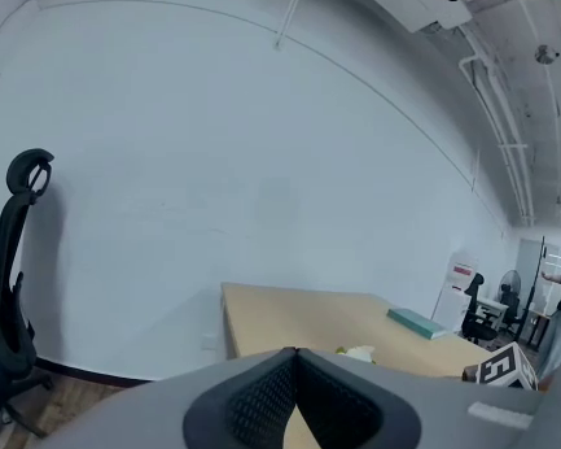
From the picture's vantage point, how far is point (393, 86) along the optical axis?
120.5 cm

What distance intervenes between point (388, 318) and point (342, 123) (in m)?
1.061

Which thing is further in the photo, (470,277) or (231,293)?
(470,277)

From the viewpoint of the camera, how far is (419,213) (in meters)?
1.373

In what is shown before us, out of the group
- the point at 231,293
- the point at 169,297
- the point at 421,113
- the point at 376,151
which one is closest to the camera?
the point at 231,293

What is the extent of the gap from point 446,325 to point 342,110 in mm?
2229

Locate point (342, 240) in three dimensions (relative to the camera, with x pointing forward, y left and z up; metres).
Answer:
(1.109, -0.363, -0.090)

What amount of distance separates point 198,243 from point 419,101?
1936 millimetres

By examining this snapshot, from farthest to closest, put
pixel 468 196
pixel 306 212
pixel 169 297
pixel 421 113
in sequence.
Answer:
pixel 468 196, pixel 421 113, pixel 306 212, pixel 169 297

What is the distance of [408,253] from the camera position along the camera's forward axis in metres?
1.360

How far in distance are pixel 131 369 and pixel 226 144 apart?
122.2cm

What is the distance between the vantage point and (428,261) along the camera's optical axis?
148.8 centimetres

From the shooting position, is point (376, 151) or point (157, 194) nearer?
point (157, 194)

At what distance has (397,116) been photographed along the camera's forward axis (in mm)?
1226

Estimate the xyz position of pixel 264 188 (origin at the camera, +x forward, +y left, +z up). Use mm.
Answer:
(932, 73, 169)

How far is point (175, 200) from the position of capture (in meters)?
0.797

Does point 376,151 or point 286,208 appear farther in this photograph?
point 376,151

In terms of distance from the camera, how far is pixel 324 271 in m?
1.077

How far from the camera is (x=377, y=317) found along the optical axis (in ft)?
2.480

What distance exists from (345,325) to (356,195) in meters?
0.769

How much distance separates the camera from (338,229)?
3.588 feet

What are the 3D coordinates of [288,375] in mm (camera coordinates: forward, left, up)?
(85, -3, -79)

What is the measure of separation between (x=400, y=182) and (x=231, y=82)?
121.6 centimetres
